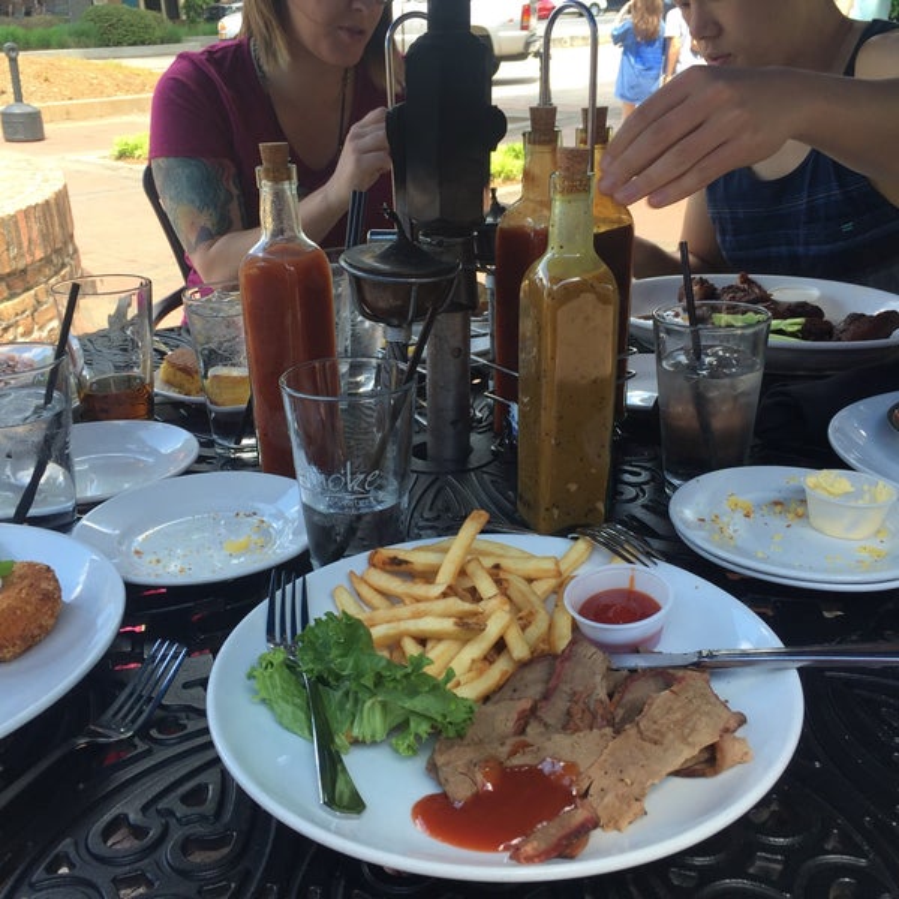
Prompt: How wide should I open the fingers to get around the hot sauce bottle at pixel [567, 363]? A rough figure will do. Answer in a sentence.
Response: The width of the hot sauce bottle at pixel [567, 363] is 6 centimeters.

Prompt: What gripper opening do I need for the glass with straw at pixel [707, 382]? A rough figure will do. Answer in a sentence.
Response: The real-world width of the glass with straw at pixel [707, 382] is close to 8 centimeters.

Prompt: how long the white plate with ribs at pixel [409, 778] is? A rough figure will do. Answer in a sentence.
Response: The maximum extent of the white plate with ribs at pixel [409, 778] is roughly 30 centimeters.

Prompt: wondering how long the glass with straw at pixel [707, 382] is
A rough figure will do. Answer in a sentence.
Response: Measured end to end, the glass with straw at pixel [707, 382] is approximately 17 centimeters.

